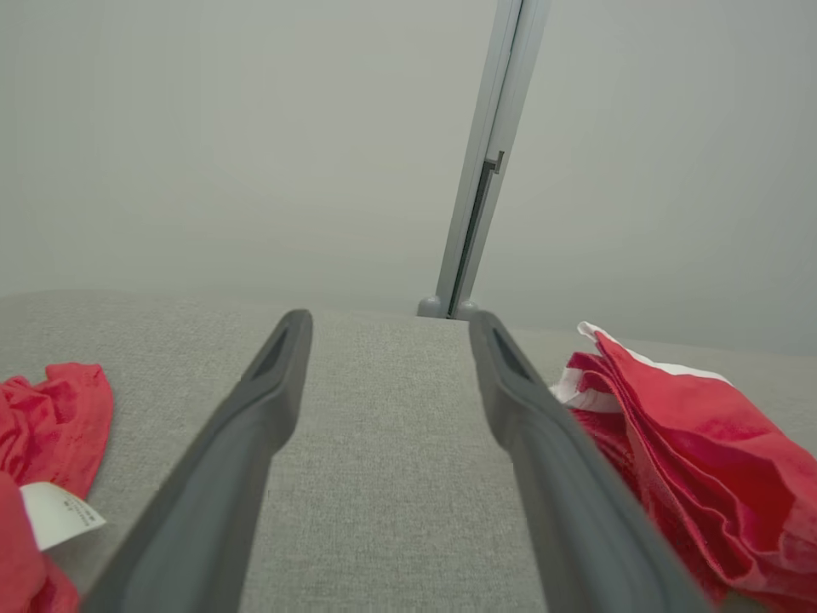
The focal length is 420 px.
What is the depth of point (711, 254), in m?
0.728
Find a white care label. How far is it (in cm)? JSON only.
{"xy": [61, 516], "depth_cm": 16.8}
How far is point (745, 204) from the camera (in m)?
0.686
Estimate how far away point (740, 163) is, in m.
0.655
